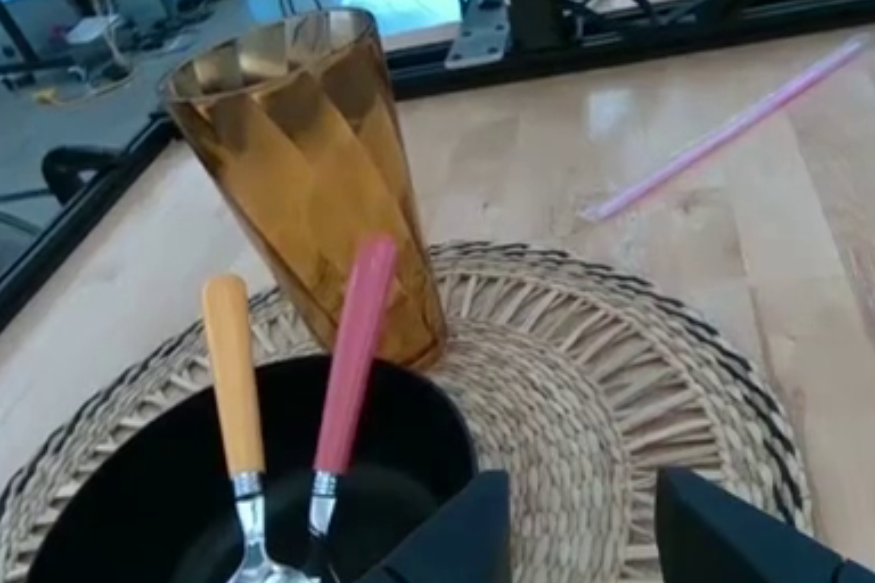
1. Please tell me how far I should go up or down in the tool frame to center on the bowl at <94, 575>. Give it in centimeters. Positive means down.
+10.9
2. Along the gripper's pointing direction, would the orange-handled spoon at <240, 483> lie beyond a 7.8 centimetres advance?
Yes
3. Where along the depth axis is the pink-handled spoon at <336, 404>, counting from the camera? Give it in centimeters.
28.2
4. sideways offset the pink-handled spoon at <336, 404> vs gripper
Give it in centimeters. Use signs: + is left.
+7.7
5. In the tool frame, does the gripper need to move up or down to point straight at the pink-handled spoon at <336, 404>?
down
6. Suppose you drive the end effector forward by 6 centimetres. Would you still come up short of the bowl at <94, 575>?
Yes
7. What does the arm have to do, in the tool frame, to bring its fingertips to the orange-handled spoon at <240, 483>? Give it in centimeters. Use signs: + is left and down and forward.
+11.0, +7.9, +14.4
